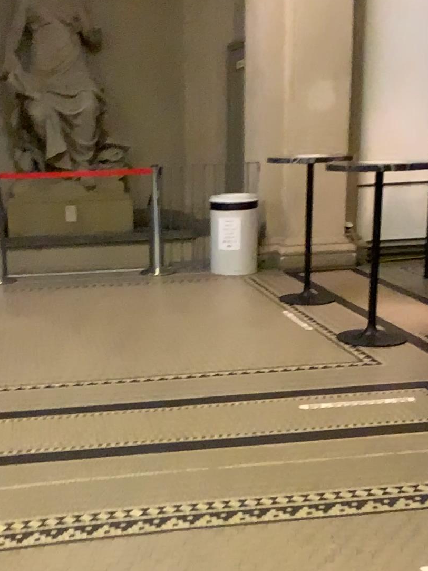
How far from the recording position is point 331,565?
8.73 ft

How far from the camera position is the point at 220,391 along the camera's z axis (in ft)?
14.3

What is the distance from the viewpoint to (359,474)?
3.35m

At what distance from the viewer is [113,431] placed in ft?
12.6

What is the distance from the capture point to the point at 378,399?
4.21 metres

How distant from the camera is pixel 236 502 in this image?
311 centimetres

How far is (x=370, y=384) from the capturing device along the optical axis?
14.5ft

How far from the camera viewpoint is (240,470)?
3.40 metres
